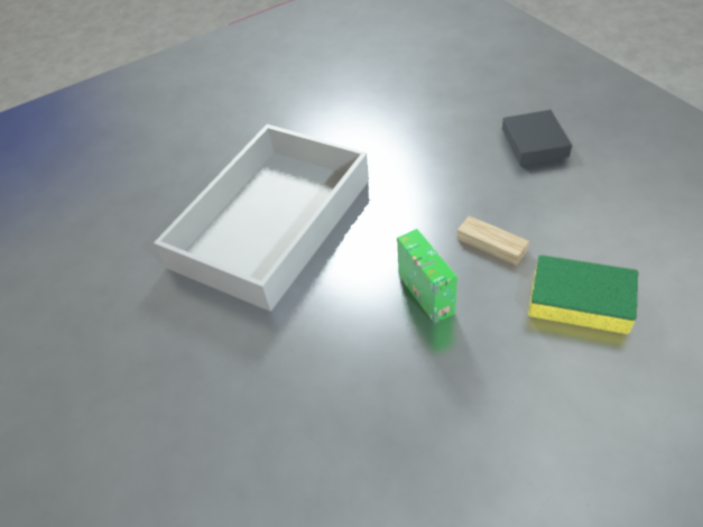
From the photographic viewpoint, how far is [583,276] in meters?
0.717

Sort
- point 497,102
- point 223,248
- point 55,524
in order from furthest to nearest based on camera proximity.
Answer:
point 497,102 > point 223,248 > point 55,524

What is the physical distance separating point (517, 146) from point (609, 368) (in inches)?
14.17

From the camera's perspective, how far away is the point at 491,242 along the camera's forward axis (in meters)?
0.783

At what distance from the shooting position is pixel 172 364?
0.726 m

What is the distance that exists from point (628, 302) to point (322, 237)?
1.250ft

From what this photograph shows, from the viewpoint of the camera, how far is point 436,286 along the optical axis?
2.228 feet

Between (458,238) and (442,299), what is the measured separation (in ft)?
0.453

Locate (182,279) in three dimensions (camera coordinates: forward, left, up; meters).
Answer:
(0.814, 0.224, -0.022)

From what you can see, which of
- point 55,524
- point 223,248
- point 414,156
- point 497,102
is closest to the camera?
point 55,524

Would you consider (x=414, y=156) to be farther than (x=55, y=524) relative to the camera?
Yes

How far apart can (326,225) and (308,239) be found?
4.5cm

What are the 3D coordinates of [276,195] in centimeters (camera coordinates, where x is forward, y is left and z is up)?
(90.0, 10.9, 9.9)

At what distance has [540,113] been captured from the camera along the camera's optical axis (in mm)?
934

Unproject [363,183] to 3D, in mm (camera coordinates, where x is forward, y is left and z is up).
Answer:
(893, -18, 115)

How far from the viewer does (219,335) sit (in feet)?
2.454

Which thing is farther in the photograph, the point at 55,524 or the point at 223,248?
the point at 223,248

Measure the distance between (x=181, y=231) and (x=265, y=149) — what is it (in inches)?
7.86

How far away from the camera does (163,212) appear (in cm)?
90.4

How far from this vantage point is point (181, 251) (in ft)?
2.551

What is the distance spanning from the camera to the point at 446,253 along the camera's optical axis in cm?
80.0

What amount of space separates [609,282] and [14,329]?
73.5 cm
